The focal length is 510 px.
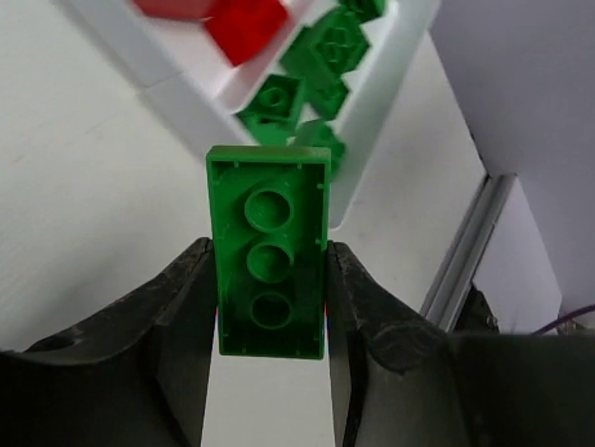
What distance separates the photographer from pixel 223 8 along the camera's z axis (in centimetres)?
27.1

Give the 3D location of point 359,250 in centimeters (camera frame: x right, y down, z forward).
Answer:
(4.9, 2.1, 39.8)

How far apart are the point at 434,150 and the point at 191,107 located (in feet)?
1.004

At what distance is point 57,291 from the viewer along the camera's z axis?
22.9 centimetres

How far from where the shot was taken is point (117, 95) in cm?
25.3

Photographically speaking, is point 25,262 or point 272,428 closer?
point 25,262

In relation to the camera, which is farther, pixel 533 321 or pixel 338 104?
pixel 533 321

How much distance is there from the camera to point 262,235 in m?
0.133

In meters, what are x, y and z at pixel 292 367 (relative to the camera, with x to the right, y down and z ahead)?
(-0.003, 0.094, 0.338)

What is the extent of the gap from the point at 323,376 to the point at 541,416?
34.3 centimetres

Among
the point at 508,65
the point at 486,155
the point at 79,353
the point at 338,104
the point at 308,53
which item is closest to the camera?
the point at 79,353

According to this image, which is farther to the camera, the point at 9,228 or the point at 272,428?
the point at 272,428

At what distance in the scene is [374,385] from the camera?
63mm

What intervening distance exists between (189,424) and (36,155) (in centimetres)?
16.6

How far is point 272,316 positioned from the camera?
143 mm

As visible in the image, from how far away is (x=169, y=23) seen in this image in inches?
10.75

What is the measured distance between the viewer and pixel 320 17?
337 mm

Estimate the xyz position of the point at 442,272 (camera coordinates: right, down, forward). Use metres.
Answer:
(0.140, 0.047, 0.495)

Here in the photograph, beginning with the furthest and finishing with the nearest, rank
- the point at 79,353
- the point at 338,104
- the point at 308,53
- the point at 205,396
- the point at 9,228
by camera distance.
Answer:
the point at 338,104, the point at 308,53, the point at 9,228, the point at 205,396, the point at 79,353

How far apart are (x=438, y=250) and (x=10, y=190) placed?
0.381 meters

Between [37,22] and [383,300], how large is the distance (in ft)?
0.705

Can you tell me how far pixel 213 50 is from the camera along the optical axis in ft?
0.966

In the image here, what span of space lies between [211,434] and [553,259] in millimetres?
579
